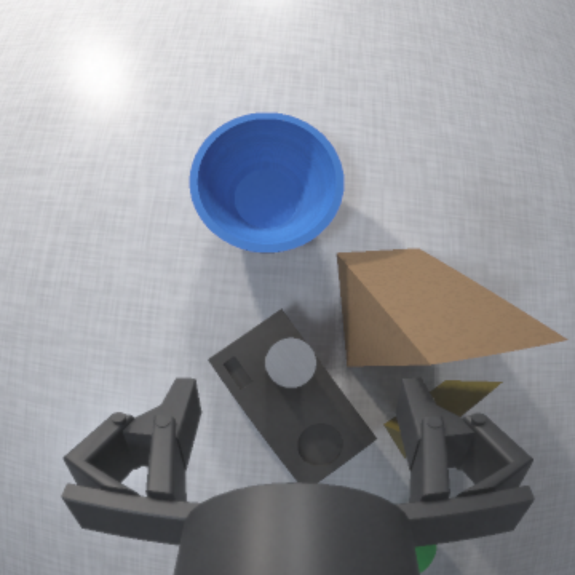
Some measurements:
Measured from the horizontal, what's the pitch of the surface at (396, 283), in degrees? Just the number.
62
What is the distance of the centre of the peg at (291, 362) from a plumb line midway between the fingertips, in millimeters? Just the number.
13
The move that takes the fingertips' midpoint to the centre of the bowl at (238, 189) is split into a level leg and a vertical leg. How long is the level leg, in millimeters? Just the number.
121
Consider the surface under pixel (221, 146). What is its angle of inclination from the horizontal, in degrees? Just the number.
66
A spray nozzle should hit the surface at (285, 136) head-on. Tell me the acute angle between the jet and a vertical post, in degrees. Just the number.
62
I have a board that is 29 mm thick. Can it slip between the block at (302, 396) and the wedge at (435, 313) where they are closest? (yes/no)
no
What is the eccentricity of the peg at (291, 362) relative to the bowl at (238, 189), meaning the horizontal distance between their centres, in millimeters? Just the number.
108
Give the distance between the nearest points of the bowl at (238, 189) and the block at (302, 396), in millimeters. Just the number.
33
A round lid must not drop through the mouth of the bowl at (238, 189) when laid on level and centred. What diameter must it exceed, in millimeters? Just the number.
83
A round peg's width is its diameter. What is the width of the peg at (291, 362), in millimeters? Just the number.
21
